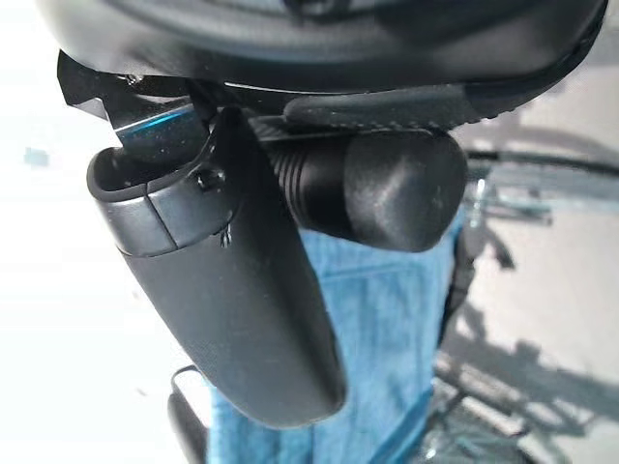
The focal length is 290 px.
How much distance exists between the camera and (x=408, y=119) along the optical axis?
7.4cm

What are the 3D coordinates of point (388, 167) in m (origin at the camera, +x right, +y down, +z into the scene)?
(0.023, -0.022, 0.084)

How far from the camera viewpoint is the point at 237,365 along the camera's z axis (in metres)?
0.083

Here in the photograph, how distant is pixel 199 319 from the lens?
76mm

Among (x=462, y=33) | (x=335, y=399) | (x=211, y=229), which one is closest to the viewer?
(x=462, y=33)

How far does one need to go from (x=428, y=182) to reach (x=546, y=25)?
4.3 centimetres

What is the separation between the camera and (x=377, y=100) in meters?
0.065

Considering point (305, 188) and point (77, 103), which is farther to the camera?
point (305, 188)

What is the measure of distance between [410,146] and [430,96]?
0.071ft

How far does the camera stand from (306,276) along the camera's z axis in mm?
84

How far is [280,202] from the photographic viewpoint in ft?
0.258

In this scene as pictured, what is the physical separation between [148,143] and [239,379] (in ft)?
0.221

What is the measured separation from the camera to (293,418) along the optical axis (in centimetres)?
9.5

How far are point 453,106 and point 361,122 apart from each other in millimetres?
22

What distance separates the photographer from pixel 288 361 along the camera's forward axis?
83mm

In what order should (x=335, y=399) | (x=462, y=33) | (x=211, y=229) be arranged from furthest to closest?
(x=335, y=399) > (x=211, y=229) > (x=462, y=33)

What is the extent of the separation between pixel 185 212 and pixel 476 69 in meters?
0.064

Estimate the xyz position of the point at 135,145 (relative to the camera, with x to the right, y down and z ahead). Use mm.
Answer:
(-37, -21, 63)

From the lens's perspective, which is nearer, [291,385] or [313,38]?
[313,38]

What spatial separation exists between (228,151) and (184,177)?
0.039 ft

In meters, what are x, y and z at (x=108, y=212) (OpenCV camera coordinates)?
(-0.042, -0.006, 0.061)

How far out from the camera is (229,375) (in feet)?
0.280
